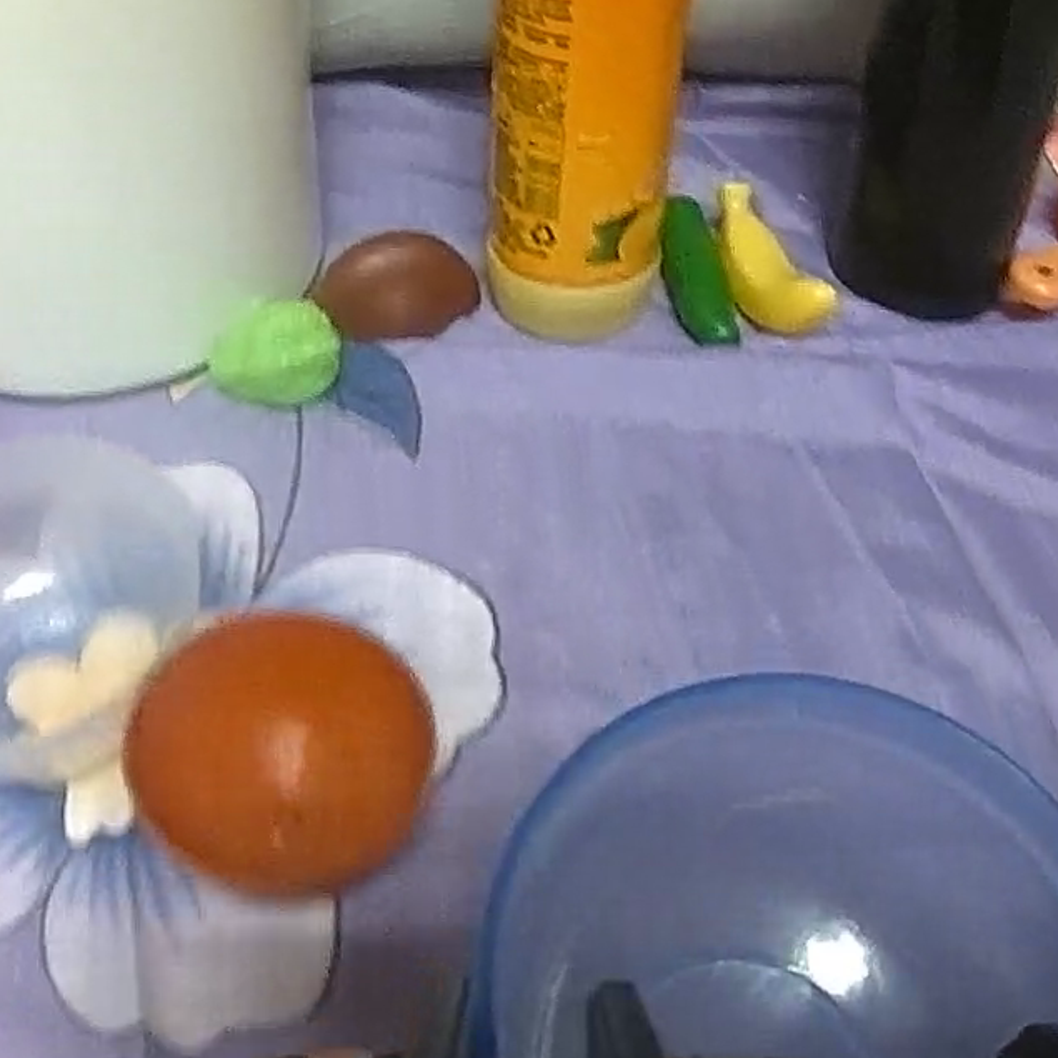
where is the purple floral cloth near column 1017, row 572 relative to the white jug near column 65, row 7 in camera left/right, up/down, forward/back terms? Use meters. 0.255 m to the right, 0.138 m down, 0.070 m forward
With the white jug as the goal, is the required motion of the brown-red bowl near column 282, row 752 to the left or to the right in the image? left
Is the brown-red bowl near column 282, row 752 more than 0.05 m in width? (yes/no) yes
